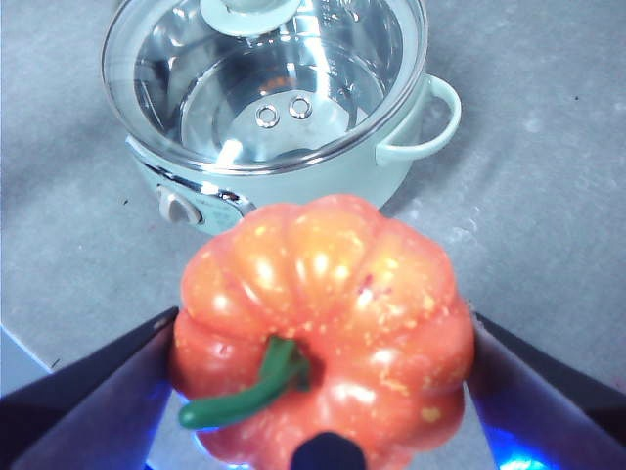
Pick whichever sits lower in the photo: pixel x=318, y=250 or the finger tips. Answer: the finger tips
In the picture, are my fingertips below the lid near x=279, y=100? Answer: yes
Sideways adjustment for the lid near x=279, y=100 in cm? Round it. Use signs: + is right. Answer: -4
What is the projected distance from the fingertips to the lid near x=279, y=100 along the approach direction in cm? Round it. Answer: 37
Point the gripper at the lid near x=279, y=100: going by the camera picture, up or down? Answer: up
